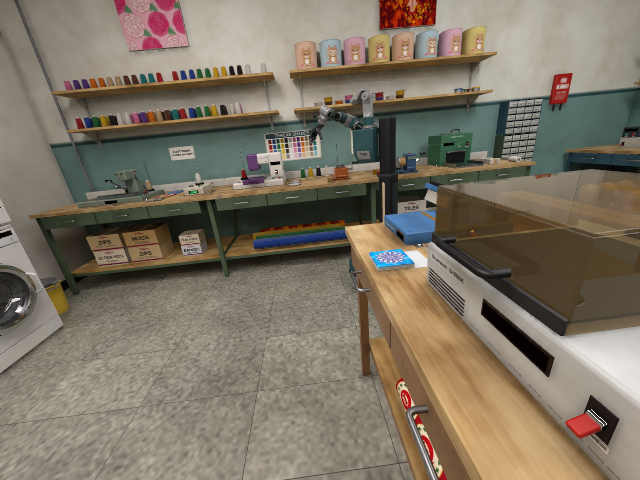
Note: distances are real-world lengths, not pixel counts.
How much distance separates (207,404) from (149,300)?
4.662 ft

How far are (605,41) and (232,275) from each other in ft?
15.068

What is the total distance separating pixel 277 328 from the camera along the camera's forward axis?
1.797 m

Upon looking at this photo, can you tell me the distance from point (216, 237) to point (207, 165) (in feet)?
3.097

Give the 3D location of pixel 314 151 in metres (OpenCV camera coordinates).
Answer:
(-0.061, -0.987, 2.903)

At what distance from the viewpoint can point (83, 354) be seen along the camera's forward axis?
1.735 m

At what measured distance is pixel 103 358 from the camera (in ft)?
5.516

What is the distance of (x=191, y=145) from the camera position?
9.169 ft

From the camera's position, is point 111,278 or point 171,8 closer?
point 171,8

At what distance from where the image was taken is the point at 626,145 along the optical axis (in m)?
2.679

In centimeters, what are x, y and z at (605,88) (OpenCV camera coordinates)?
(317.9, -168.7, 290.0)

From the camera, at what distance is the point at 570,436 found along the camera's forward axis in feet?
0.989

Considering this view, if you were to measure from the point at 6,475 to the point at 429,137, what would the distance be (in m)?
3.676

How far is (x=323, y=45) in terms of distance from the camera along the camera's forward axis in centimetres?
241.2

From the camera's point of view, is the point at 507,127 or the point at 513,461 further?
the point at 507,127

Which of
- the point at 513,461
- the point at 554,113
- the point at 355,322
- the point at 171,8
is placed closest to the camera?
the point at 513,461

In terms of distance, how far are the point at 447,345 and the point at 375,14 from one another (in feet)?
10.337

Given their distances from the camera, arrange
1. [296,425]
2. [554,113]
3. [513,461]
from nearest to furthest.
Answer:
[513,461] → [296,425] → [554,113]

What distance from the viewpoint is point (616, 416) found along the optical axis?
0.249 meters

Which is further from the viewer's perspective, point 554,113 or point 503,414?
point 554,113

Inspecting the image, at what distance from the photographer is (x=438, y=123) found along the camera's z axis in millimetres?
2899

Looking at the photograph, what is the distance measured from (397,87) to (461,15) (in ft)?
2.809

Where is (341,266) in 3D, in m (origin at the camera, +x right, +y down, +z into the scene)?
(0.214, 0.263, 2.586)
